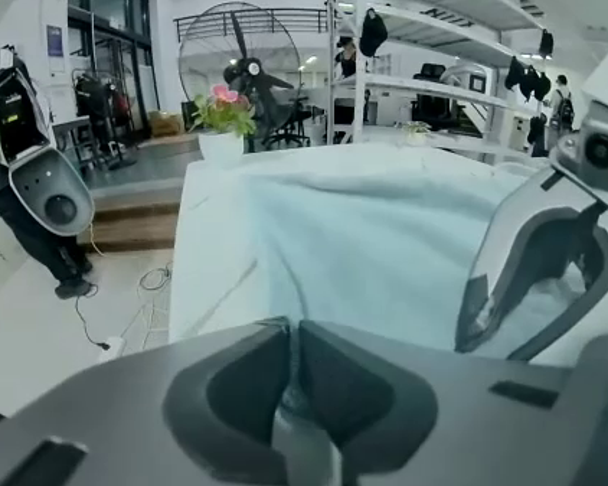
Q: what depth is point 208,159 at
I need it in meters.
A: approximately 0.378 m
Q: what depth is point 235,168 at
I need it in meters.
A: approximately 0.385 m
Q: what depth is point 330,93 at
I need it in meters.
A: approximately 1.490 m
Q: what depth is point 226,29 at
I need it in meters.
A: approximately 0.761 m
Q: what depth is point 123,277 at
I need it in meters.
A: approximately 1.095 m
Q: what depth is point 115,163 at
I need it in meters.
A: approximately 2.275 m
